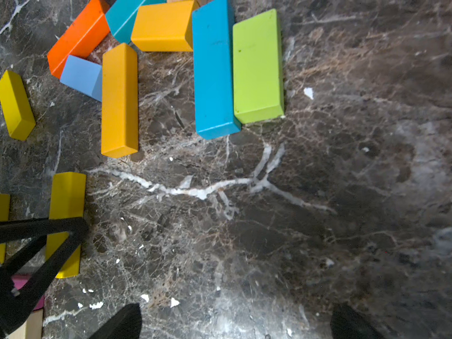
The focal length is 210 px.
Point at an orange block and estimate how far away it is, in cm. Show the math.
Position in the image: (88, 30)
Edges: (67, 29), (93, 50)
Apparent span = sqrt((93 - 67)^2 + (50 - 29)^2) = 33 px
True span ≈ 3.4 cm
Distance = focal length * true span / apparent span = 210 * 3.4 / 33 = 21.6 cm
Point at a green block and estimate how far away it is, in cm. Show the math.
Position in the image: (256, 33)
Edges: (233, 67), (282, 65)
Apparent span = sqrt((282 - 233)^2 + (67 - 65)^2) = 49 px
True span ≈ 3.2 cm
Distance = focal length * true span / apparent span = 210 * 3.2 / 49 = 13.7 cm
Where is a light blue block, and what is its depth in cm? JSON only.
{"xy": [213, 18], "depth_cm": 15.1}
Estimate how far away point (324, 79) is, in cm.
13.1
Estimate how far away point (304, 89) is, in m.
0.14
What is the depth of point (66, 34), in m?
0.23
